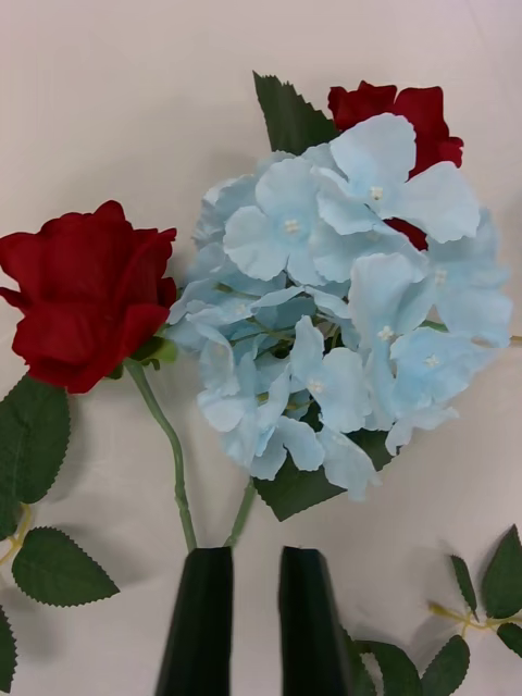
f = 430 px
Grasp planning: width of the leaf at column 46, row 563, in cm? Approximately 3.3 cm
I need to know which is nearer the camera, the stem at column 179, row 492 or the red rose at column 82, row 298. The red rose
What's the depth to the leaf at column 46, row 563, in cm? Approximately 20.8 cm
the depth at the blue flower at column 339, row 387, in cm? Approximately 15.8 cm
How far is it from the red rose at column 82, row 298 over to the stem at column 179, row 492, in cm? Approximately 12.7 cm
